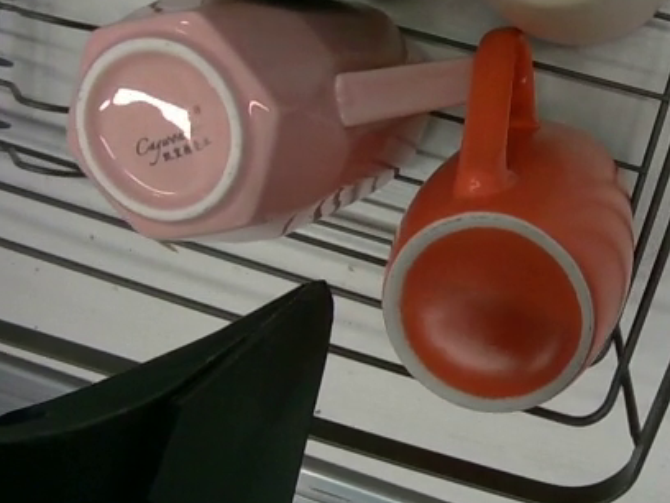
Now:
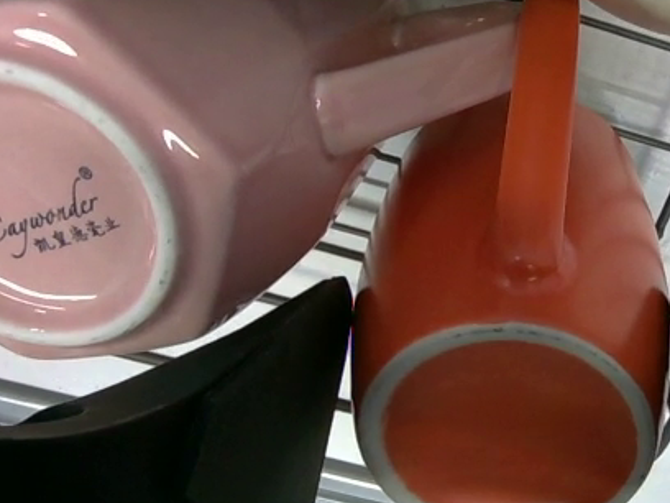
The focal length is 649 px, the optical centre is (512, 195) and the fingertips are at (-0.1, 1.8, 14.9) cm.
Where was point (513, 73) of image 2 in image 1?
[467, 78]
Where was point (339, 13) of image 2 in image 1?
[362, 48]
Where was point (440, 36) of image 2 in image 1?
[429, 63]
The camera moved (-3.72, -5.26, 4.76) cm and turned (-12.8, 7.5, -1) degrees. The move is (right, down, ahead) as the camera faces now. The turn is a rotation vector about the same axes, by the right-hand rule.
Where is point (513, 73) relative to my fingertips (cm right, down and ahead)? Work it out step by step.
Same point in image 1: (467, 78)
Lens distortion: small
Corrected for the turn = (467, 78) rotated by (12.8, -7.5, 1) degrees = (377, -86)
Disparity in y = -86 - 73 = -159 px
Pixels from centre = -86 - 195 = -281 px
Depth = (focal length * move down - pixels from centre * move ahead) / disparity = (649 * (-5.26) - (-281) * 4.76) / (-159) = (-3413.74 - (-1337.56)) / (-159) = -2076.18 / (-159) = 13.1 cm
Right of the camera = (x - centre x) * depth / focal length = (513 - 512) * 13.1 / 649 = 0.0 cm
Down from the camera = (y - centre y) * depth / focal length = (73 - 195) * 13.1 / 649 = -2.5 cm
From the fingertips = (right, down, depth) - fingertips = (0.0, -2.5, 13.1) - (-0.1, 1.8, 14.9) = (0.1, -4.3, -1.8) cm
Between the fingers? no
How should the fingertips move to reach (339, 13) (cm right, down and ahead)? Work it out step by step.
Same point in image 1: (362, 48)
Lens distortion: small
Corrected for the turn = (362, 48) rotated by (12.8, -7.5, 1) degrees = (256, -130)
Disparity in y = -130 - 13 = -143 px
Pixels from centre = -130 - 195 = -325 px
Depth = (focal length * move down - pixels from centre * move ahead) / disparity = (649 * (-5.26) - (-325) * 4.76) / (-143) = (-3413.74 - (-1547)) / (-143) = -1866.74 / (-143) = 13.1 cm
Right of the camera = (x - centre x) * depth / focal length = (339 - 512) * 13.1 / 649 = -3.5 cm
Down from the camera = (y - centre y) * depth / focal length = (13 - 195) * 13.1 / 649 = -3.7 cm
From the fingertips = (right, down, depth) - fingertips = (-3.5, -3.7, 13.1) - (-0.1, 1.8, 14.9) = (-3.4, -5.5, -1.8) cm
Between the fingers? no
